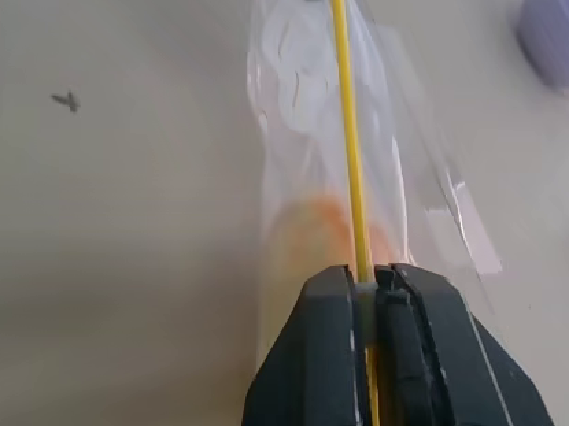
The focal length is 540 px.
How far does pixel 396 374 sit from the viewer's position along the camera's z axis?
0.066 m

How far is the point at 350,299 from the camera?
0.255 feet

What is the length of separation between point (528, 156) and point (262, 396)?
42.8 cm

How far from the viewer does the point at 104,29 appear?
0.215 metres

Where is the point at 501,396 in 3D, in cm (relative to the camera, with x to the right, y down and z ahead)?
(2.6, 2.2, 6.2)

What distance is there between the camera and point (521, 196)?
1.294 feet

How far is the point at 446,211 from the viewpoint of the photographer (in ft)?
1.040

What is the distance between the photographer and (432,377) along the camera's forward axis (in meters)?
0.065

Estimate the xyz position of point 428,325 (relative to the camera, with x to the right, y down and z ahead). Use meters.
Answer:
(0.019, 0.015, 0.071)

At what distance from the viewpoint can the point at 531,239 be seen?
14.73 inches

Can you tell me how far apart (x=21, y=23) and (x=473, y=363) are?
19.1 centimetres

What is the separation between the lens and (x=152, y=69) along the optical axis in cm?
22.1

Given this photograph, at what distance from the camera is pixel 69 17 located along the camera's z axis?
0.207 meters

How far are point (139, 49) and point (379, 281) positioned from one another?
0.548 ft

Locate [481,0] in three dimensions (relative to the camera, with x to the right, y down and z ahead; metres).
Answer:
(0.193, -0.208, 0.524)

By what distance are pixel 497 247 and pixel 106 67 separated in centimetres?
25.3

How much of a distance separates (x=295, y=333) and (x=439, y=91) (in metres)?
0.344
